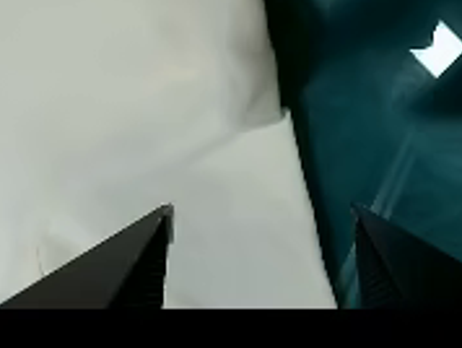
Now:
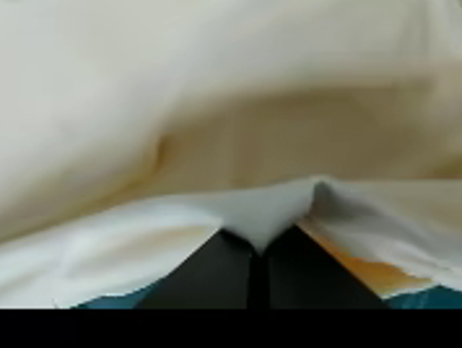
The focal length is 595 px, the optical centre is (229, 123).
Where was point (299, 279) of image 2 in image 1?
on the gripper
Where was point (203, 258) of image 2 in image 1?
on the gripper
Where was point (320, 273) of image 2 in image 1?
on the gripper
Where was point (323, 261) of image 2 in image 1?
on the gripper
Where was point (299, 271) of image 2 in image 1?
on the gripper
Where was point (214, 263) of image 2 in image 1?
on the gripper
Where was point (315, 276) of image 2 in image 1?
on the gripper
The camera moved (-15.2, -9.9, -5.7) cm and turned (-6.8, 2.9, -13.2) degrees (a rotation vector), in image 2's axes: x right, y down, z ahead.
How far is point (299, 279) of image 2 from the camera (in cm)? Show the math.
Same point in image 1: it moves with the camera, so can't triangulate
Depth ≈ 11.8 cm
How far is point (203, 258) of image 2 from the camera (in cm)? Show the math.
Same point in image 1: it moves with the camera, so can't triangulate
Depth ≈ 12.8 cm
